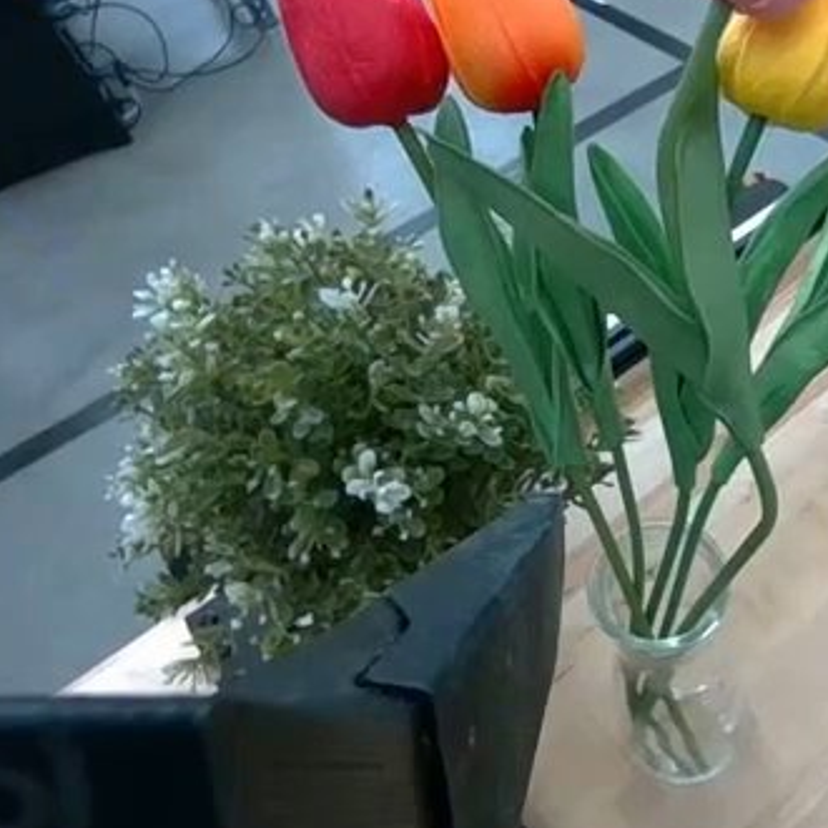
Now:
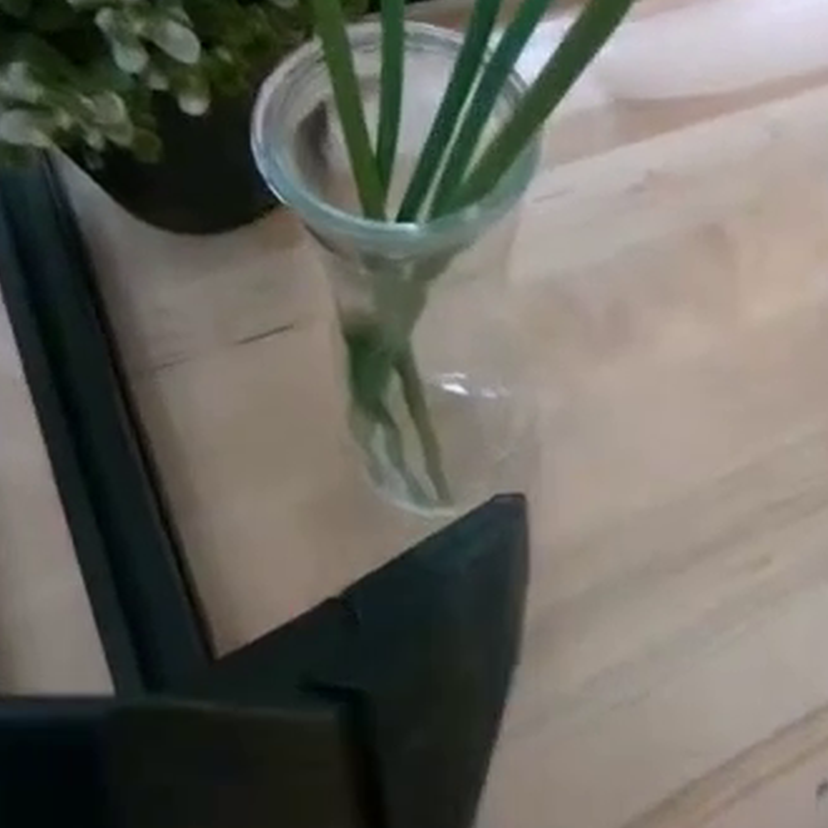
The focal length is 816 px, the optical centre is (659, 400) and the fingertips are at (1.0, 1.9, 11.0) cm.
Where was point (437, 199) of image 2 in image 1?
[680, 622]
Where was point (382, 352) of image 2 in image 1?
[653, 693]
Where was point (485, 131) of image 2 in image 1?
[693, 567]
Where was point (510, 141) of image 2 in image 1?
[721, 583]
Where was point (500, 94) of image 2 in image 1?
[699, 545]
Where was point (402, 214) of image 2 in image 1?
[661, 632]
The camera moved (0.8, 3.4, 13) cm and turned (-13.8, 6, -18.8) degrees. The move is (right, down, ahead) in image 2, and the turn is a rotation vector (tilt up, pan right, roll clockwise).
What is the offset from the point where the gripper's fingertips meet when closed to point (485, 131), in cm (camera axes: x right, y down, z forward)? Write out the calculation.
Match in image 1: (693, 567)
Lens distortion: small
With the camera's turn undone = (693, 567) rotated by (13.8, -6, 18.8) degrees = (586, 360)
Parallax in y = 360 - 131 = 229 px
Pixels from centre = 360 - 400 = -40 px
Depth = (focal length · move down - pixels from centre · move ahead) / parallax = (816 · 3.4 - (-40) · 13) / 229 = (2774.4 - (-520)) / 229 = 3294.4 / 229 = 14.4 cm
Right of the camera = (x - centre x) · depth / focal length = (485 - 659) · 14.4 / 816 = -3.1 cm
Down from the camera = (y - centre y) · depth / focal length = (131 - 400) · 14.4 / 816 = -4.7 cm
Offset = (right, down, depth) - fingertips = (-3.1, -4.7, 14.4) - (1.0, 1.9, 11.0) = (-4.1, -6.6, 3.4) cm
Would closing now pinch that exact spot? no
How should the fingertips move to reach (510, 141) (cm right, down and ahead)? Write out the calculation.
Match in image 1: (721, 583)
Lens distortion: small
With the camera's turn undone = (721, 583) rotated by (13.8, -6, 18.8) degrees = (607, 383)
Parallax in y = 383 - 141 = 242 px
Pixels from centre = 383 - 400 = -17 px
Depth = (focal length · move down - pixels from centre · move ahead) / parallax = (816 · 3.4 - (-17) · 13) / 242 = (2774.4 - (-221)) / 242 = 2995.4 / 242 = 12.4 cm
Right of the camera = (x - centre x) · depth / focal length = (510 - 659) · 12.4 / 816 = -2.3 cm
Down from the camera = (y - centre y) · depth / focal length = (141 - 400) · 12.4 / 816 = -3.9 cm
Offset = (right, down, depth) - fingertips = (-2.3, -3.9, 12.4) - (1.0, 1.9, 11.0) = (-3.3, -5.8, 1.4) cm
Would closing now pinch that exact spot? no
